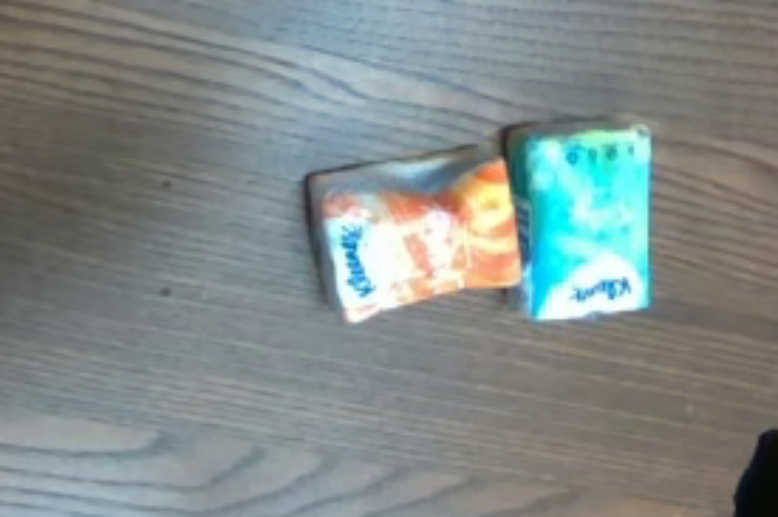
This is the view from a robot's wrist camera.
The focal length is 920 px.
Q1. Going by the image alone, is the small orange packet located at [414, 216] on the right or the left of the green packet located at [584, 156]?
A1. Left

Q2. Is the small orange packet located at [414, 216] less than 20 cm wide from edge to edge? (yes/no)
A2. Yes

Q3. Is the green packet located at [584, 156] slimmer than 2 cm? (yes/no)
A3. No

